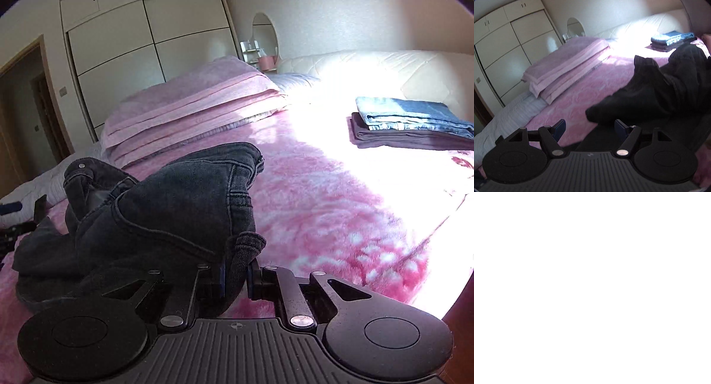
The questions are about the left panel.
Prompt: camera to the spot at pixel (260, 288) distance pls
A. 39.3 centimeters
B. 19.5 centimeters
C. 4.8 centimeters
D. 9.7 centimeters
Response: D

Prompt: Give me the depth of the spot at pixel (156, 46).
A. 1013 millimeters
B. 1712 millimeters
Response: B

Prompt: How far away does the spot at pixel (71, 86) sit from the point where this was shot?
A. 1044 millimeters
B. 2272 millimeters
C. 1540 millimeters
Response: C

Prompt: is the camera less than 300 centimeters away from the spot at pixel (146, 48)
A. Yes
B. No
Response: A

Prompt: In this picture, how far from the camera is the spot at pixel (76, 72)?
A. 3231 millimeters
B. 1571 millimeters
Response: B

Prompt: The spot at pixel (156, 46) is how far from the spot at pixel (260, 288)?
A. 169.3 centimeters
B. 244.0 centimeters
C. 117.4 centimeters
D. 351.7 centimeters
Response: B

